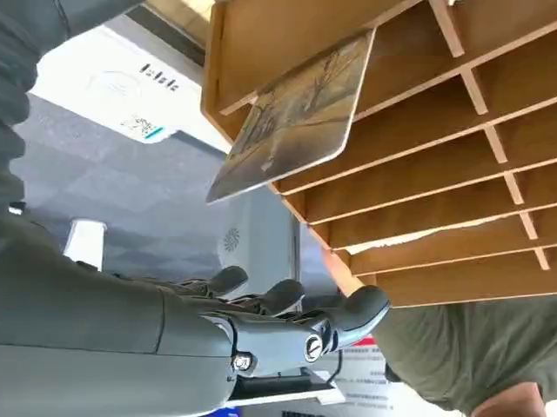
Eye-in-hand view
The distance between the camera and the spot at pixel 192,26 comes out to 8 inches.
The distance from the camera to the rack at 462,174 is 7 inches.
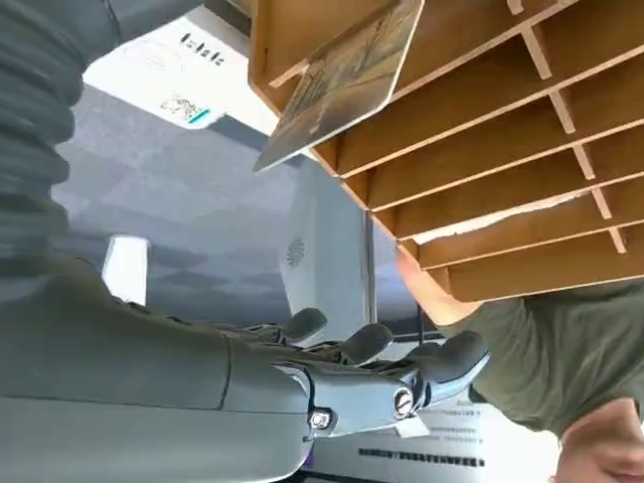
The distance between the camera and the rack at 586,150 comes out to 7 inches.
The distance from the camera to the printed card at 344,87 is 5 inches.
